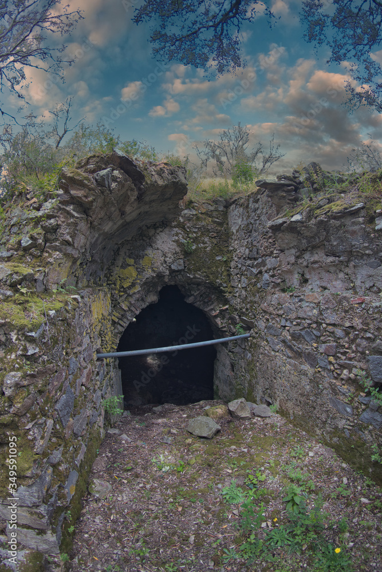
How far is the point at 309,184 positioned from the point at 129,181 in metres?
3.02

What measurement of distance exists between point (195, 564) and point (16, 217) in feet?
14.7

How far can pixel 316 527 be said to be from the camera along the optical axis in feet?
8.50

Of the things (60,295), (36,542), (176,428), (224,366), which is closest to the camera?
(36,542)

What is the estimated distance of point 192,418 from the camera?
4.71 m

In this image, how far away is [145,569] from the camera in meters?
2.35

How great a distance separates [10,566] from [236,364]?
460cm

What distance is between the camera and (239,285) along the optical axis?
5.91m

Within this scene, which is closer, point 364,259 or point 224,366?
point 364,259

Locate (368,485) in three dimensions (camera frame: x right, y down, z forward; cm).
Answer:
(198, 222, 295)

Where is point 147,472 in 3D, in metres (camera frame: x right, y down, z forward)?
(-0.56, 2.41, 3.43)

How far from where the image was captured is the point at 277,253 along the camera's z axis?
4.73 m

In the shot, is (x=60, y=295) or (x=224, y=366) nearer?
(x=60, y=295)

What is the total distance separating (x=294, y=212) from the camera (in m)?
4.33

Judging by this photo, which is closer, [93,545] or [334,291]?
[93,545]

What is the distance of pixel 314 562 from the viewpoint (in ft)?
7.73

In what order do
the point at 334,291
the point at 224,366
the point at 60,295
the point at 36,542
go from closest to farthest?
the point at 36,542
the point at 60,295
the point at 334,291
the point at 224,366

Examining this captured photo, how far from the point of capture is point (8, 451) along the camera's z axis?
2.13 metres

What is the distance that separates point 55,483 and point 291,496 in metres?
2.40

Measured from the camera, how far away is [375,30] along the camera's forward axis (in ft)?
17.4

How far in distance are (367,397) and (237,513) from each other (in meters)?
1.95

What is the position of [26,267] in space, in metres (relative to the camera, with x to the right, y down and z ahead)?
(-1.83, -0.20, 2.95)

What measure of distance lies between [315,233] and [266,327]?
1.89 meters
